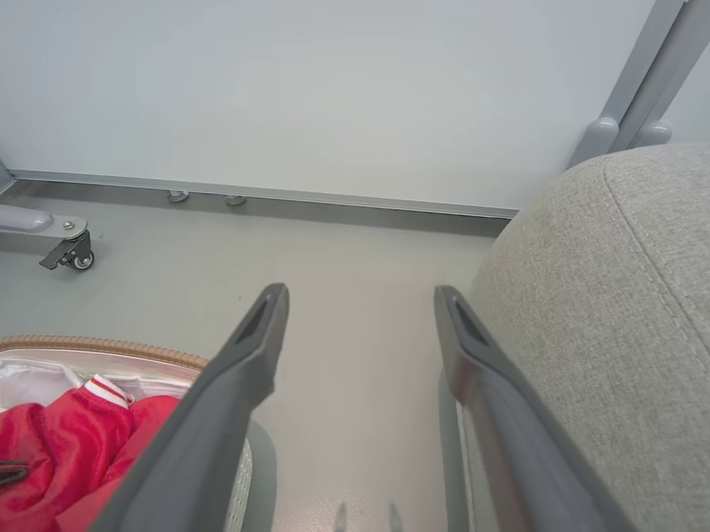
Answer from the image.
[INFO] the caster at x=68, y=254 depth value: 524 millimetres
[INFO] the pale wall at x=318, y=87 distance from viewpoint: 457 millimetres
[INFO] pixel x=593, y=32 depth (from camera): 384 millimetres
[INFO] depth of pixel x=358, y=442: 408 millimetres
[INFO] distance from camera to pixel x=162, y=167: 574 millimetres
